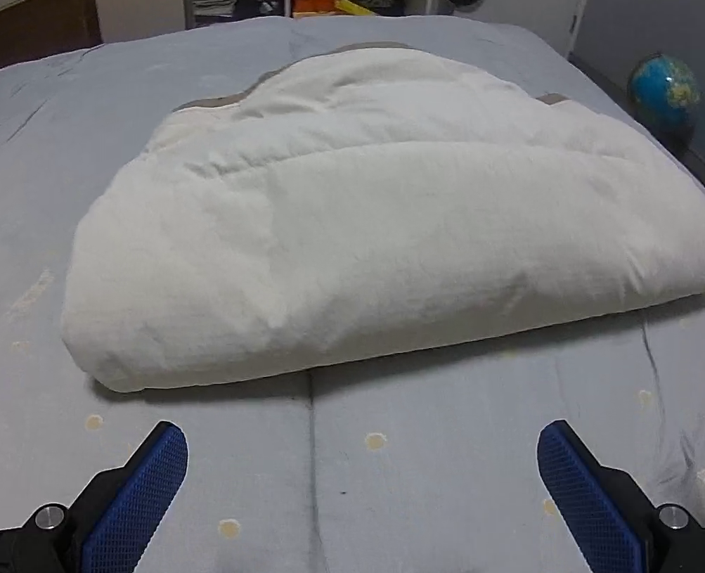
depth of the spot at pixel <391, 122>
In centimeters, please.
26.9 centimeters.
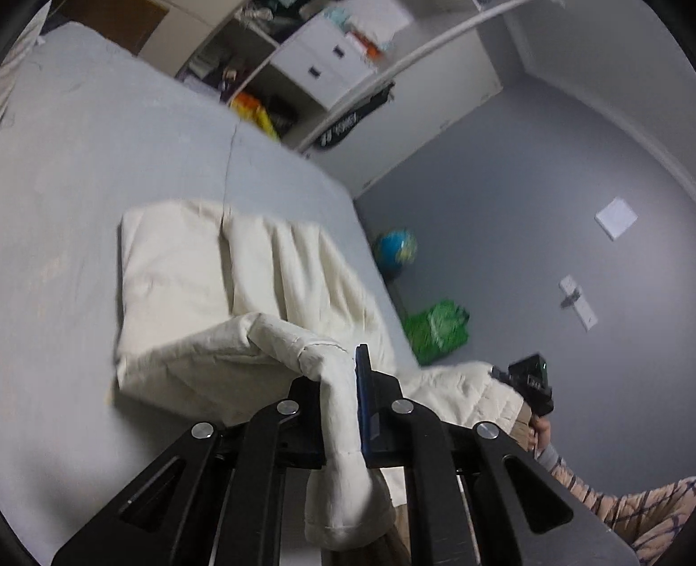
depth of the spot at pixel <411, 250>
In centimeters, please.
178.6 centimeters.
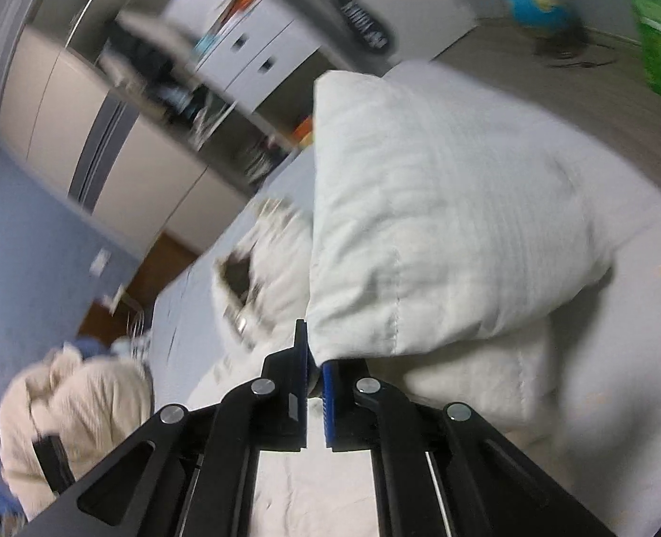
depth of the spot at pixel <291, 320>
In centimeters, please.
38.0 centimeters.
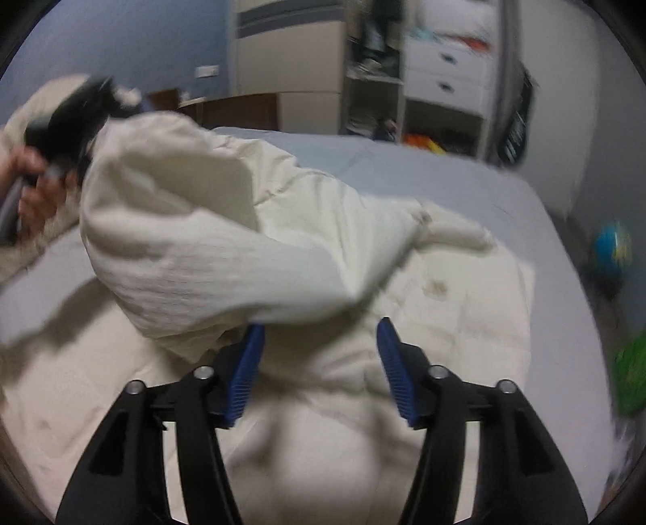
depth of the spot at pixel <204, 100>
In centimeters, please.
114.7 centimeters.
